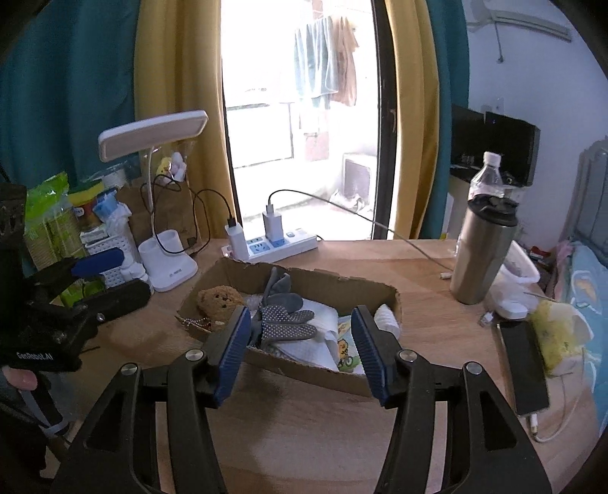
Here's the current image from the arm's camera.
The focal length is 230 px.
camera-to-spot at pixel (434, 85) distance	67 cm
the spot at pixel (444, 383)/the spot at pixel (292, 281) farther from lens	The spot at pixel (292, 281)
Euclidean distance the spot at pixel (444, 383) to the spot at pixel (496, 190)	39 cm
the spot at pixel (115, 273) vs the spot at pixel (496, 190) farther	The spot at pixel (115, 273)
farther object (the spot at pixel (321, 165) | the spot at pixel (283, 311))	The spot at pixel (321, 165)
